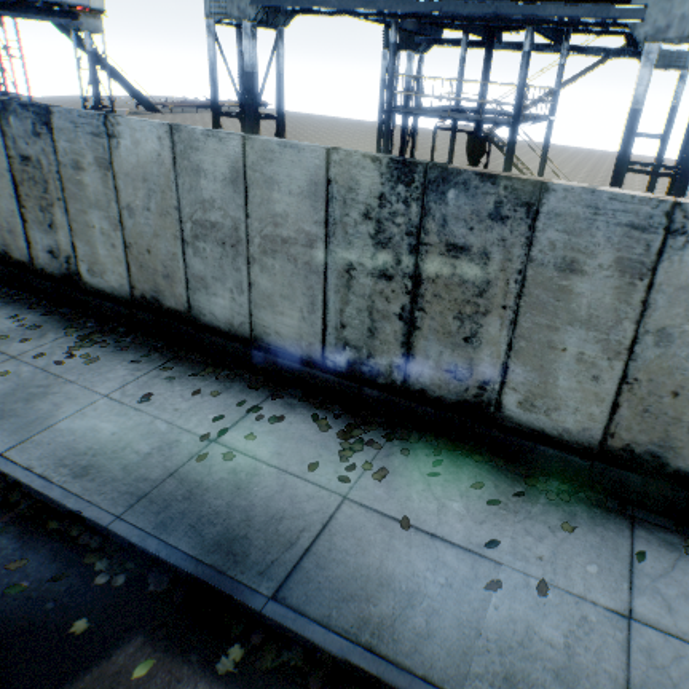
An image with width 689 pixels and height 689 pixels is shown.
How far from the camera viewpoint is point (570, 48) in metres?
15.5

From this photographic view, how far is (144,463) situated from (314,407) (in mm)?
2169

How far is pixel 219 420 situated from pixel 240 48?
10.2 meters

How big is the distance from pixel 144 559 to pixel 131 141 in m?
5.41

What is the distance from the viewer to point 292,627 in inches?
179

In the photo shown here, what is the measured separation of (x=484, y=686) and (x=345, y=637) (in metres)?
1.16

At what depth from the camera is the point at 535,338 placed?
18.1 feet

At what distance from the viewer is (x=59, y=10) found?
2890cm

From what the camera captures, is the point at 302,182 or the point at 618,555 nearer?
the point at 618,555

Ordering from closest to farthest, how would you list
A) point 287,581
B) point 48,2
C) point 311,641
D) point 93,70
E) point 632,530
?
point 311,641
point 287,581
point 632,530
point 48,2
point 93,70

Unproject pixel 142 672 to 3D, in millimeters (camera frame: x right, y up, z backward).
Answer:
(-1576, -2590, -4463)

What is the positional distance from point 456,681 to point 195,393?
15.8ft

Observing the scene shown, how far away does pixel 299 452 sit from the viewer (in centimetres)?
644

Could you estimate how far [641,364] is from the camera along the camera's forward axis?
504 centimetres

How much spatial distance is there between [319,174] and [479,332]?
2.66m

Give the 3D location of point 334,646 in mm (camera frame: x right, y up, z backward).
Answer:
(-58, -2452, -4406)

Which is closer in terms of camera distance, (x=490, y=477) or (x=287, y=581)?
(x=287, y=581)

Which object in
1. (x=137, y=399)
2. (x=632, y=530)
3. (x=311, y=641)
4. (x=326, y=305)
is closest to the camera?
(x=311, y=641)

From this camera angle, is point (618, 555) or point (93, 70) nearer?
point (618, 555)

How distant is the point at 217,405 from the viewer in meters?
7.23

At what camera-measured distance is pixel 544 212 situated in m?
4.90

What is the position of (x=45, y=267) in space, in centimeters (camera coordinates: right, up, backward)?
(-526, 142, -955)

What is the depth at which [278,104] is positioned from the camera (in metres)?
12.8
